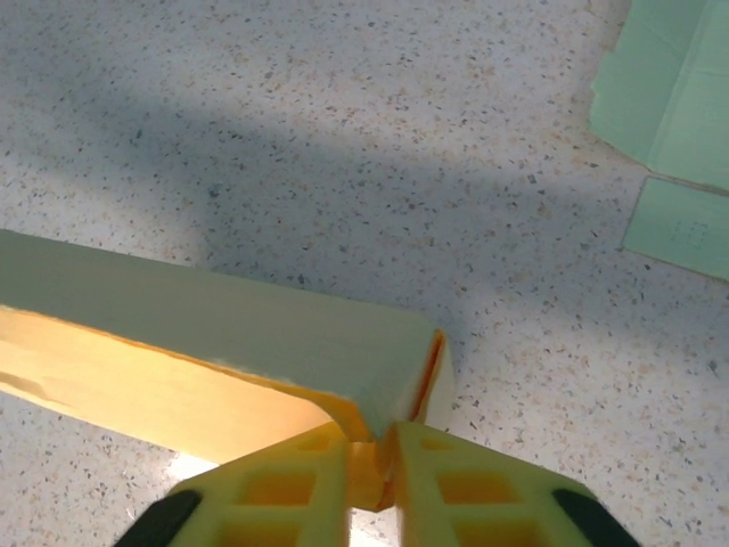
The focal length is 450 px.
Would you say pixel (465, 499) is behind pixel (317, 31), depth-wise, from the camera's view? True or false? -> False.
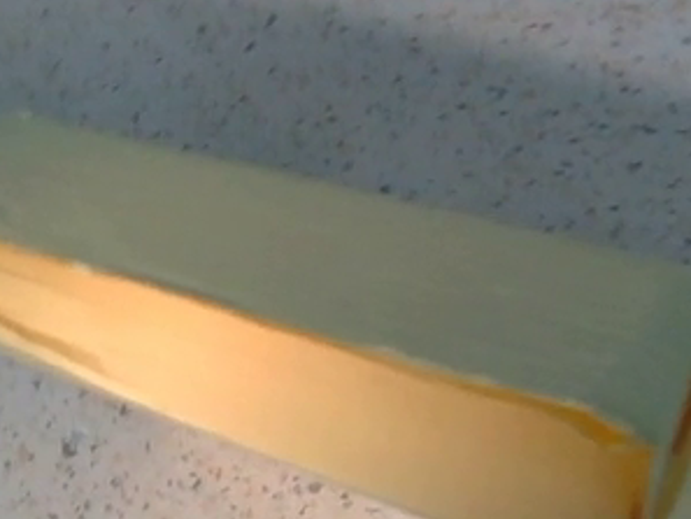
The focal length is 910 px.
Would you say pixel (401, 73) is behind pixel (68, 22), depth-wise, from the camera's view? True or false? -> False.
